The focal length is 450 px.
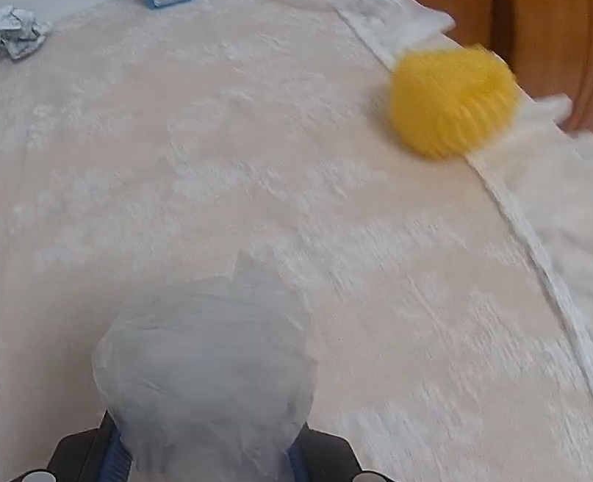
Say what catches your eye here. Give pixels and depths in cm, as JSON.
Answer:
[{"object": "translucent plastic ball", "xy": [206, 411], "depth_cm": 9.2}]

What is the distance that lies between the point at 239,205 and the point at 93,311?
0.321ft

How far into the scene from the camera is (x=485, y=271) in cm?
22.0

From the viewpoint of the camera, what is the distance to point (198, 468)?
0.09 m

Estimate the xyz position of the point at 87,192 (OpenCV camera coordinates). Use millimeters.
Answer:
(-129, -33, 262)

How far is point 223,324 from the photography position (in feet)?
0.33

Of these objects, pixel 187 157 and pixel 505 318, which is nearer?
pixel 505 318

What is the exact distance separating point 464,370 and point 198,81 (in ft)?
0.86

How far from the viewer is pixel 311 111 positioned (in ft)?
0.96

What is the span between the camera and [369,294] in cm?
21.6

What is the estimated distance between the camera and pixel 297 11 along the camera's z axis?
369 millimetres

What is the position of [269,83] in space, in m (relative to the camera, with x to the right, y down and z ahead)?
(-0.016, -0.112, 0.311)

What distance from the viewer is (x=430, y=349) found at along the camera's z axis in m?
0.20

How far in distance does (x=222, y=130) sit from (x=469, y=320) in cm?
18.6

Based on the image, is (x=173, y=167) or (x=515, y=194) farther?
(x=173, y=167)

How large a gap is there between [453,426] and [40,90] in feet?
1.27

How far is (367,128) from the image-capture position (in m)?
0.28

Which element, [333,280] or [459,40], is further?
[459,40]
